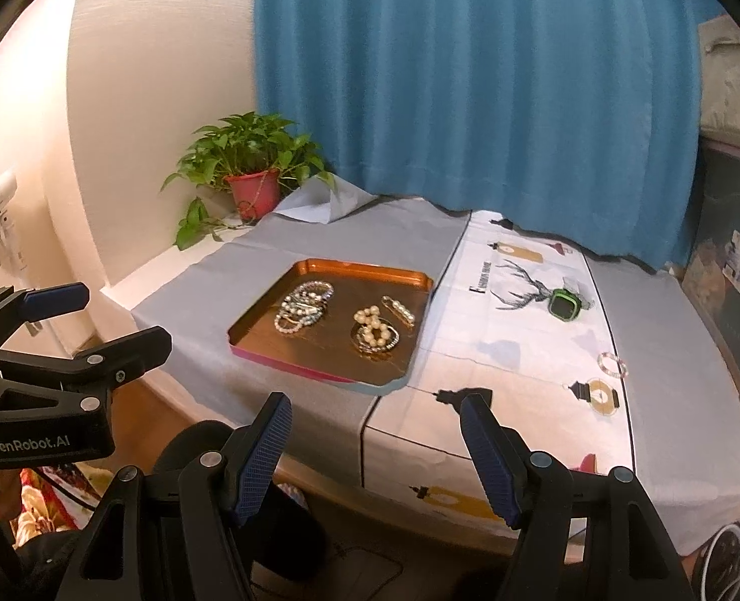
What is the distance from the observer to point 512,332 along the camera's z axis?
16.51 inches

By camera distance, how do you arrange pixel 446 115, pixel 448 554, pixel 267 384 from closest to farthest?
1. pixel 267 384
2. pixel 448 554
3. pixel 446 115

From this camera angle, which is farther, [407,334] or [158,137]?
[158,137]

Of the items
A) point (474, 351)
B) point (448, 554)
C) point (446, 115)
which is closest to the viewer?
point (474, 351)

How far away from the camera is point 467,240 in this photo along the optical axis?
26.79 inches

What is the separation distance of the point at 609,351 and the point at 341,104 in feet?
2.748

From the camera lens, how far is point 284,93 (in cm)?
78.1

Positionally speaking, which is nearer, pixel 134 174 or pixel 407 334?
pixel 407 334

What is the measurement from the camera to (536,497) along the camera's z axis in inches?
2.27

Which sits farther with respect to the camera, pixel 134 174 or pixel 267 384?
pixel 134 174

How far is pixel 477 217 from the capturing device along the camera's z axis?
0.816 metres

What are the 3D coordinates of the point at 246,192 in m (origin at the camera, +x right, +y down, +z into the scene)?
(-0.317, -0.281, 0.716)

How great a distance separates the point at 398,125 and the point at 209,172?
1.617 ft

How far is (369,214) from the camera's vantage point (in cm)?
81.7

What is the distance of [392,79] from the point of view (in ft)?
2.123

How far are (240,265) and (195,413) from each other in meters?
0.492

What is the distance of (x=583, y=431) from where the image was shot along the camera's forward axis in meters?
0.271

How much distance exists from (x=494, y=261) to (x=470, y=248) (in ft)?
0.228

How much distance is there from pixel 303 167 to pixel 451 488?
0.715 meters

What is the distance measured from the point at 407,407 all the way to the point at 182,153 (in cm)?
81.6

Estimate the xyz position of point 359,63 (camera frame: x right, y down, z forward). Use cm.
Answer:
(-3.2, -65.6, 67.0)

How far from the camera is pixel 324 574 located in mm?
498

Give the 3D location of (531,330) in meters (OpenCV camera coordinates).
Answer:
(0.245, 0.044, 0.421)
